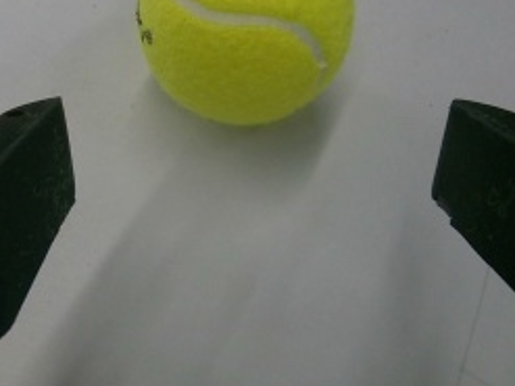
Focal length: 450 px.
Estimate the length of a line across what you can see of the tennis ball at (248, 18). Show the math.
Actual size ≈ 6.1 cm
Opposite edges: (136, 18), (351, 18)
Size in pixels = 351 - 136 = 215 px
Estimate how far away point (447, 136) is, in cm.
9.7
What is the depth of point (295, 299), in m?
0.133
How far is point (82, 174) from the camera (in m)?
0.144
